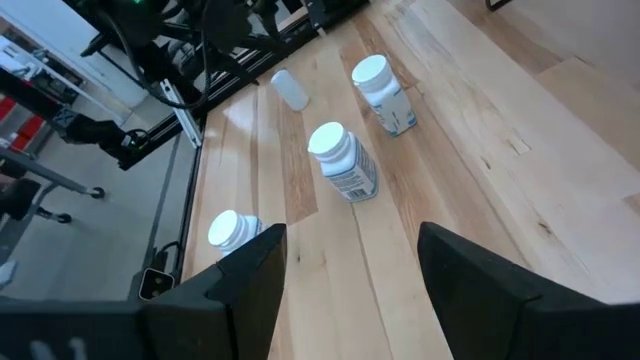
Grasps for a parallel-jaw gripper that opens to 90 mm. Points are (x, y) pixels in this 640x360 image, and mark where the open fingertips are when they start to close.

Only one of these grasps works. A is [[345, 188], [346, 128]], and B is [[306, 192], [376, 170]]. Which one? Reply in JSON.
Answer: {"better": "A", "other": "slips"}

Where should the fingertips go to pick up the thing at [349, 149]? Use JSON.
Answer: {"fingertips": [[315, 168], [368, 147]]}

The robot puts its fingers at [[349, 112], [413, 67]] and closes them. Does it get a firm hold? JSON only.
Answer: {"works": true}

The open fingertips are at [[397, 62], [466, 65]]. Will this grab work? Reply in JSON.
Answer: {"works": false, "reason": "misses"}

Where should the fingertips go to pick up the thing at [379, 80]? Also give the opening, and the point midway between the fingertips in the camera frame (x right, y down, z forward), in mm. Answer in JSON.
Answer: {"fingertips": [[356, 105], [405, 74]], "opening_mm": 62, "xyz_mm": [64, -103, 358]}

